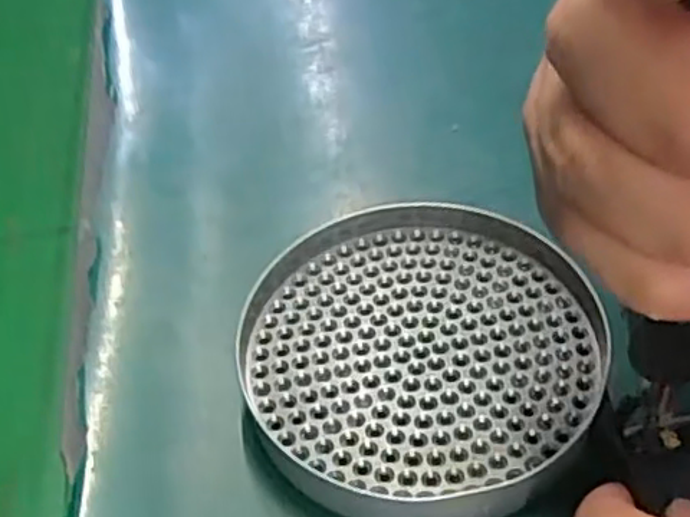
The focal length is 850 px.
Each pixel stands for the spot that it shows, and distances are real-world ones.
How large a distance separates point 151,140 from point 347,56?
10.4cm

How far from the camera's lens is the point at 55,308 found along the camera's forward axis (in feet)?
1.046

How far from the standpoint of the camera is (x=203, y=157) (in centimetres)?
36.5

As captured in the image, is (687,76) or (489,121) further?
(489,121)

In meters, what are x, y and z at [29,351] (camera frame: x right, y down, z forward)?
(-0.114, 0.034, 0.311)

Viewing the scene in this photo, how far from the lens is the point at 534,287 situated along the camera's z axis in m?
0.288

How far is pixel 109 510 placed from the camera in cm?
24.8

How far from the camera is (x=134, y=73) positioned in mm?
396

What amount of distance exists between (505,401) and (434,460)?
30 mm

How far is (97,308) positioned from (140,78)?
0.135 metres

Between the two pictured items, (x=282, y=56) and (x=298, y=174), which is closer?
(x=298, y=174)

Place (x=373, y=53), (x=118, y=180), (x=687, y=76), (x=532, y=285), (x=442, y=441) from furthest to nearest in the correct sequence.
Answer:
(x=373, y=53)
(x=118, y=180)
(x=532, y=285)
(x=442, y=441)
(x=687, y=76)

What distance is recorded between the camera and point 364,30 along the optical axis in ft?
1.400

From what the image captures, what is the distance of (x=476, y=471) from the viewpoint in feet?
0.793

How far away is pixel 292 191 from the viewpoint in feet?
1.135

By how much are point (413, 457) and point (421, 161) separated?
0.147 m

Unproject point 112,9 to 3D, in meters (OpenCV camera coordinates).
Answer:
(-0.114, -0.122, 0.433)

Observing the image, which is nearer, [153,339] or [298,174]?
[153,339]

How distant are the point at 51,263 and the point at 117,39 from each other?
0.129 metres

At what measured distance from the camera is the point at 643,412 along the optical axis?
0.246 metres

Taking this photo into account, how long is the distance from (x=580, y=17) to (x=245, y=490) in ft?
0.538

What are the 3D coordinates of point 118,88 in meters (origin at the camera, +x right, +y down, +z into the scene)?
(-0.100, -0.075, 0.387)

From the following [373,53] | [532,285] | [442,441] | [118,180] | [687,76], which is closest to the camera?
[687,76]
